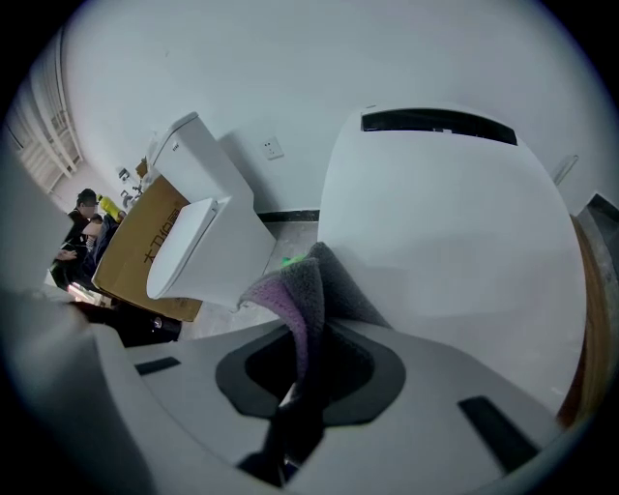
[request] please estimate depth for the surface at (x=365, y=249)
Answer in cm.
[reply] 13.8
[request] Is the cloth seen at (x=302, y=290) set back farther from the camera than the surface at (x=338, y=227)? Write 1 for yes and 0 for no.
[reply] 0
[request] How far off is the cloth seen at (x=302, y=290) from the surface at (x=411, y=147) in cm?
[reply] 22.5
